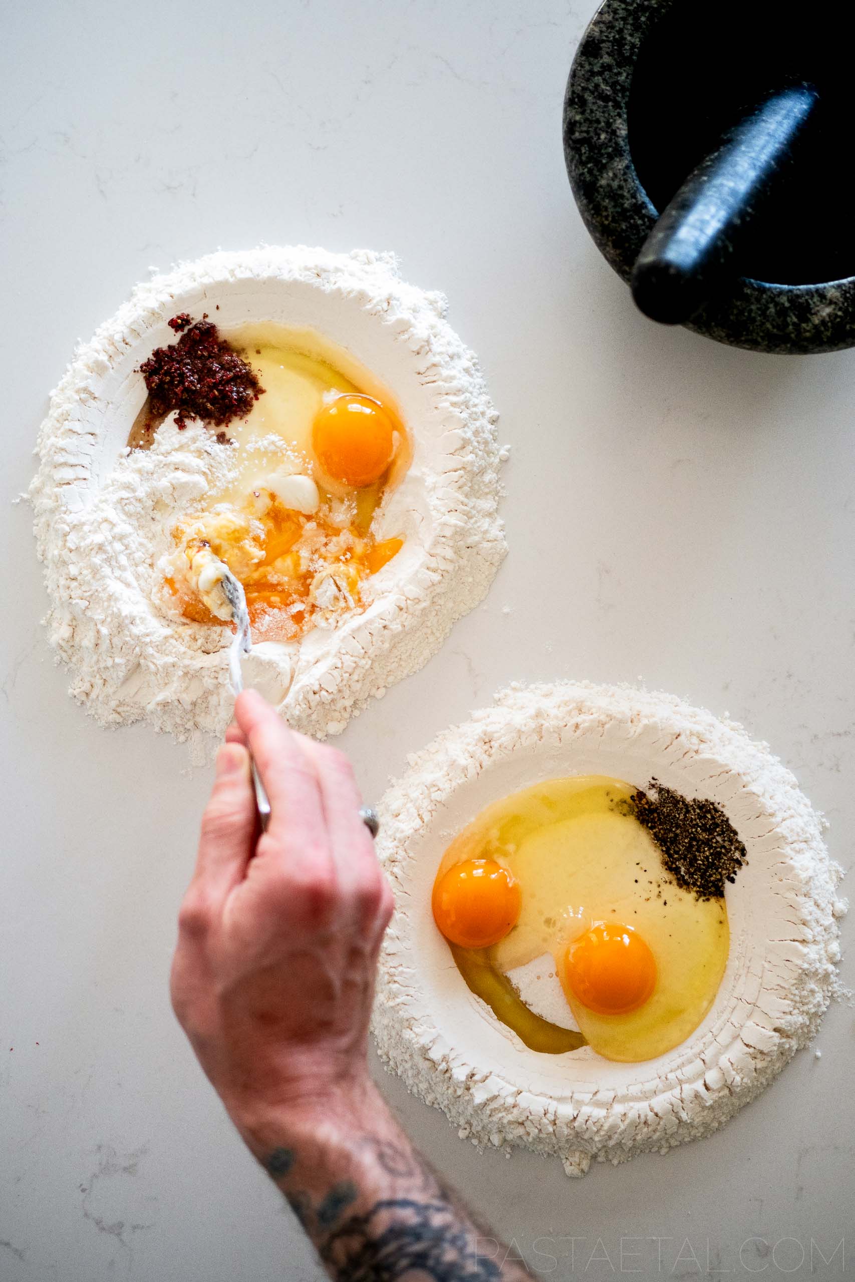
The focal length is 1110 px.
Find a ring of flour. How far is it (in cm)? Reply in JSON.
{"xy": [180, 469], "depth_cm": 46.4}
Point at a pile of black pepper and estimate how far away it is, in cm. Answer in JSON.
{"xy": [690, 839], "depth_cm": 46.2}
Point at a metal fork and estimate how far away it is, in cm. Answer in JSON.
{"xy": [239, 677], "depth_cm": 43.2}
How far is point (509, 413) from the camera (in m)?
0.490
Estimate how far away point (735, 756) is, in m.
0.467
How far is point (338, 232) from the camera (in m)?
0.495
